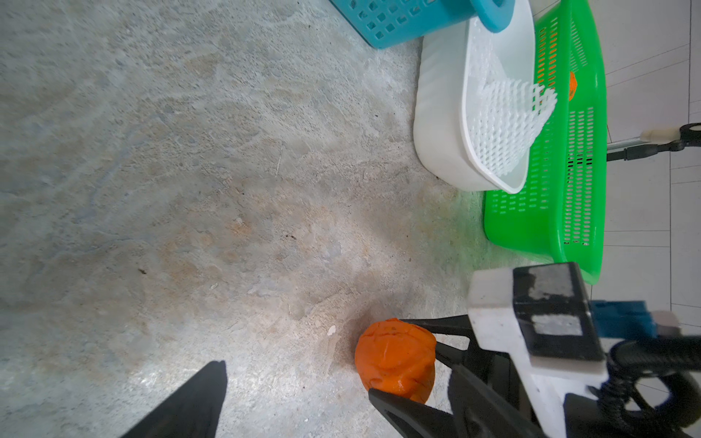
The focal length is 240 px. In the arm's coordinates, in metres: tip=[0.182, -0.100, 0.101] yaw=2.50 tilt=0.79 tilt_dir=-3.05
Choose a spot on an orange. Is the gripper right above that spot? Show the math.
Orange: pixel (395, 350)
Where the gripper would land: (259, 312)
Error right in the picture ≈ 0.088 m
Error up in the picture ≈ -0.031 m
Picture right, in the arm's axes = (cos(yaw), sin(yaw)) = (cos(2.50), sin(2.50)) = (-0.801, 0.598)
Picture up, in the arm's axes = (-sin(yaw), cos(yaw)) = (-0.598, -0.801)
Move = error right × picture right + error up × picture up = 0.088 × (-0.801, 0.598) + (-0.031) × (-0.598, -0.801) = (-0.052, 0.077) m
Target = tip + move = (0.182, -0.100) + (-0.052, 0.077) = (0.130, -0.023) m
Distance to move = √((-0.052)² + 0.077²) = 0.093 m
Lined up (within 0.02 m)? 0.093 ≥ 0.02, so no
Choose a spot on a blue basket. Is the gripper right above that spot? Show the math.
Blue basket: pixel (388, 22)
Where the gripper would land: (259, 312)
Error right in the picture ≈ 0.090 m
Error up in the picture ≈ 0.212 m
Picture right, in the arm's axes = (cos(yaw), sin(yaw)) = (cos(2.50), sin(2.50)) = (-0.801, 0.598)
Picture up, in the arm's axes = (-sin(yaw), cos(yaw)) = (-0.598, -0.801)
Move = error right × picture right + error up × picture up = 0.090 × (-0.801, 0.598) + 0.212 × (-0.598, -0.801) = (-0.199, -0.116) m
Target = tip + move = (0.182, -0.100) + (-0.199, -0.116) = (-0.017, -0.216) m
Distance to move = √((-0.199)² + (-0.116)²) = 0.230 m
Lined up (within 0.02 m)? 0.230 ≥ 0.02, so no
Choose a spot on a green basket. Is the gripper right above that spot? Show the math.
Green basket: pixel (546, 222)
Where the gripper would land: (259, 312)
Error right in the picture ≈ 0.308 m
Error up in the picture ≈ 0.064 m
Picture right, in the arm's axes = (cos(yaw), sin(yaw)) = (cos(2.50), sin(2.50)) = (-0.801, 0.598)
Picture up, in the arm's axes = (-sin(yaw), cos(yaw)) = (-0.598, -0.801)
Move = error right × picture right + error up × picture up = 0.308 × (-0.801, 0.598) + 0.064 × (-0.598, -0.801) = (-0.285, 0.133) m
Target = tip + move = (0.182, -0.100) + (-0.285, 0.133) = (-0.103, 0.033) m
Distance to move = √((-0.285)² + 0.133²) = 0.315 m
Lined up (within 0.02 m)? 0.315 ≥ 0.02, so no
